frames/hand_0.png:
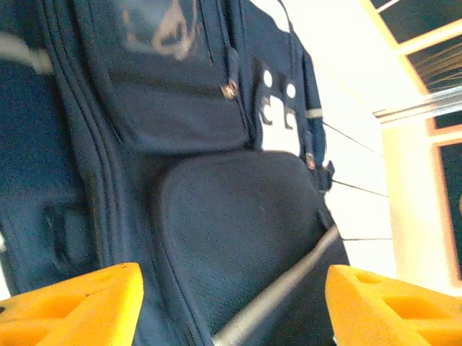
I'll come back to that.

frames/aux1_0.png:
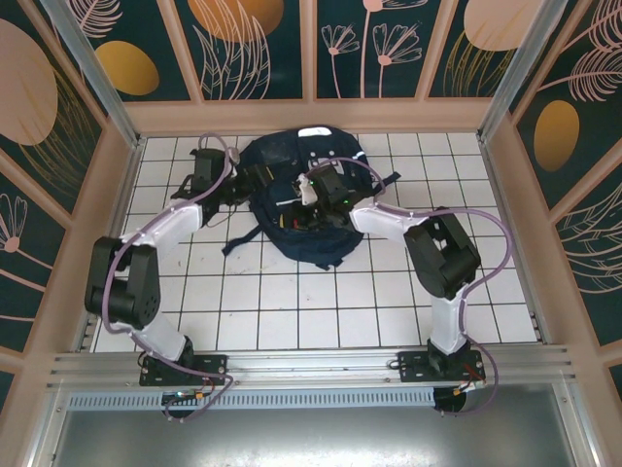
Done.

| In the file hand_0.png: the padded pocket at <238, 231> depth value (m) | 0.205 |
